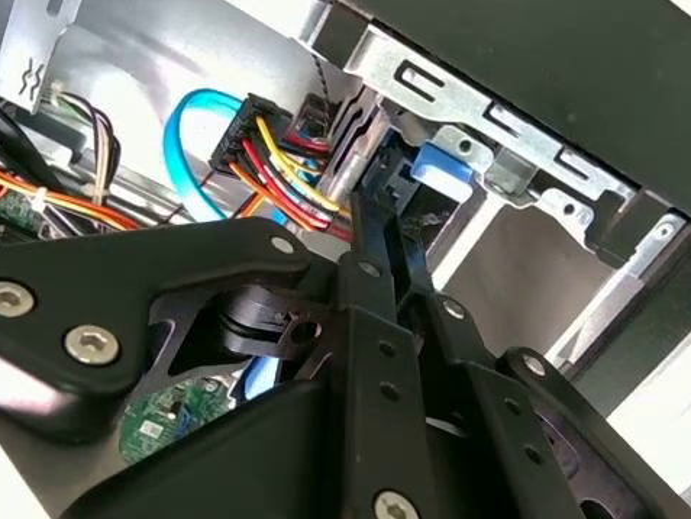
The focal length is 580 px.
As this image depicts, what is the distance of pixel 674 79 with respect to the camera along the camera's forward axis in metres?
0.134

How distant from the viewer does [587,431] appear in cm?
10.1

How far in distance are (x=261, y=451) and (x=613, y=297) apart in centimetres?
12.8

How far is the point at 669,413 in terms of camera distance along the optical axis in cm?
40.3

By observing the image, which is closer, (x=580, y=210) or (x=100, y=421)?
(x=100, y=421)

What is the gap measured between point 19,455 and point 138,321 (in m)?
0.021

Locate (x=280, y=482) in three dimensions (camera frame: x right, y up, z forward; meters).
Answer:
(-0.008, -0.027, 0.069)

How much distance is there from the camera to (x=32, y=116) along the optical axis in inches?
11.55

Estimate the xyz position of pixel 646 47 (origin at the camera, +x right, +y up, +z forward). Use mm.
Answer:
(68, 48, 131)

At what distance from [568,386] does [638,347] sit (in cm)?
6.3

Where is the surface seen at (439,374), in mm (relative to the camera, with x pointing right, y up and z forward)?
(18, -22, 108)

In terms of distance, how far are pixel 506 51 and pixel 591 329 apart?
0.085 m

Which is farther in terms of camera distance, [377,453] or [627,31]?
[627,31]

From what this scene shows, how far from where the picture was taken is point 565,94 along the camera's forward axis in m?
0.135

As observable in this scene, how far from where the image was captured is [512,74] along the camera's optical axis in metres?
0.132

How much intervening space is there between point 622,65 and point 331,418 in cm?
10.7

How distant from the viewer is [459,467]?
8.5 cm

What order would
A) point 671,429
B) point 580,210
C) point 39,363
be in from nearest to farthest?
point 39,363 < point 580,210 < point 671,429

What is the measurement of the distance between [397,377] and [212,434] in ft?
0.097

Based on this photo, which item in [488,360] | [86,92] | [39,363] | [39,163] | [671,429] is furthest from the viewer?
[671,429]

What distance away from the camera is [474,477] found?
0.084m

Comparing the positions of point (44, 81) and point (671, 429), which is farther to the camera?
point (671, 429)

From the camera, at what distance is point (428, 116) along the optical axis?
0.462 ft
